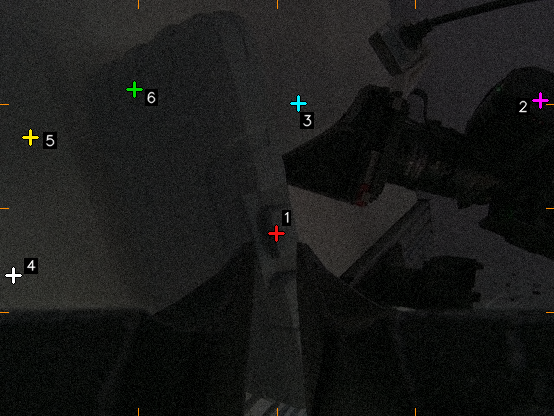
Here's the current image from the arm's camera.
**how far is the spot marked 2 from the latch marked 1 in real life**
around 220 mm

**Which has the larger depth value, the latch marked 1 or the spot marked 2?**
the spot marked 2

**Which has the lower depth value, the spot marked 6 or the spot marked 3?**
the spot marked 6

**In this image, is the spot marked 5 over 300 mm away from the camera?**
nope

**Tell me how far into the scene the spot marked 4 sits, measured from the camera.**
around 194 mm

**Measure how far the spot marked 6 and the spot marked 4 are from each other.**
around 130 mm

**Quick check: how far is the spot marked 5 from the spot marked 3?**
around 285 mm

